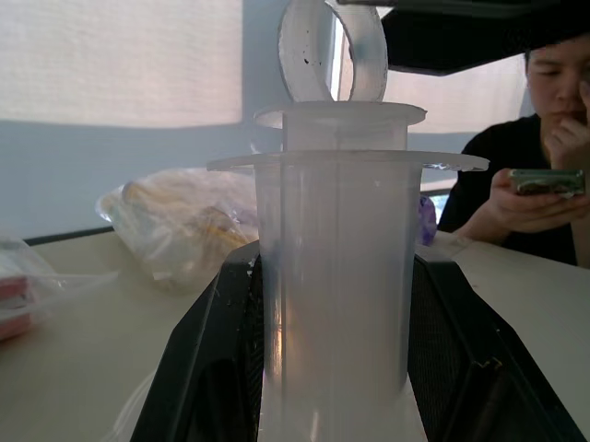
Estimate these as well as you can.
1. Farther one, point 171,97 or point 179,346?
point 171,97
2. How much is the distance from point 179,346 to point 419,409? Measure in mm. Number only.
53
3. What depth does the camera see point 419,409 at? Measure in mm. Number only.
79
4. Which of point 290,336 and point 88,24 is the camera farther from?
point 88,24
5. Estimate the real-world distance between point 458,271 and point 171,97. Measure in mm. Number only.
776
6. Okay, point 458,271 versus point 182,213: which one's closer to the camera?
point 458,271
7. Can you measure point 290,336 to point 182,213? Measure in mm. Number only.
375
